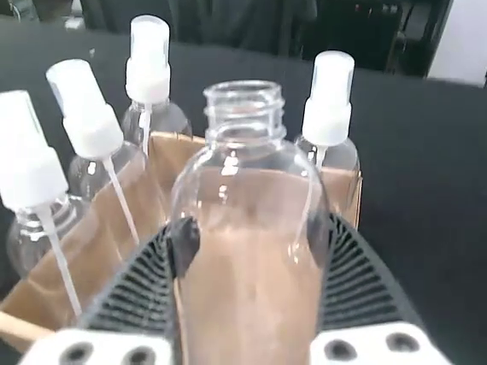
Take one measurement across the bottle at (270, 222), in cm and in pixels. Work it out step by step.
Actual span ≈ 4.6 cm
Endpoints: (171, 222), (328, 222)
Span in the image = 328 − 171 = 157 px
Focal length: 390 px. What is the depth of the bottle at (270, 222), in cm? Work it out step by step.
Depth = focal length × actual span / span in the image = 390 × 4.6 / 157 = 11.4 cm
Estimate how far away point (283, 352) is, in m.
0.116
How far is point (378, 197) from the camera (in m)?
0.309
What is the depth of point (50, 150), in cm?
15.8
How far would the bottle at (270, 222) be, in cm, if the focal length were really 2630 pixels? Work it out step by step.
Depth = focal length × actual span / span in the image = 2630 × 4.6 / 157 = 77.1 cm
